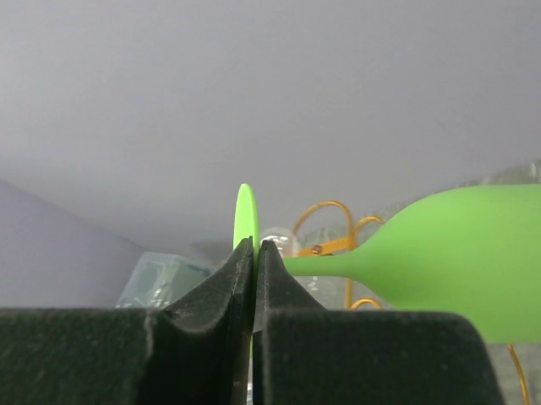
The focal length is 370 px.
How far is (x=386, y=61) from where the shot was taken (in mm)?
486

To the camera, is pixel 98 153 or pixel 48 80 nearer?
pixel 48 80

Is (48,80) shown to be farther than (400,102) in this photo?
Yes

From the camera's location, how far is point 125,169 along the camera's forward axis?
2.552ft

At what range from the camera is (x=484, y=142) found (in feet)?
1.886

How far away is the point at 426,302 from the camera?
0.158 meters

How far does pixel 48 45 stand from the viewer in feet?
1.791

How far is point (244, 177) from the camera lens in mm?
741

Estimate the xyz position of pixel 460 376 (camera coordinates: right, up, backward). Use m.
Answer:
(0.015, -0.014, -0.030)

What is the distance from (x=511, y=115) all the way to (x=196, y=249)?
80.7cm

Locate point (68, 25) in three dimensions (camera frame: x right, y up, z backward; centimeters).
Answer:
(-28.6, 25.0, -51.3)

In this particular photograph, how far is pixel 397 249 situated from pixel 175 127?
1.838 ft

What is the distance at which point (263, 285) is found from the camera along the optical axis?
95 millimetres

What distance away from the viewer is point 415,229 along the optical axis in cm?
16.7

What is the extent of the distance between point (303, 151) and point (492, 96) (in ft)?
0.976

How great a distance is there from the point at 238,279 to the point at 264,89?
494mm
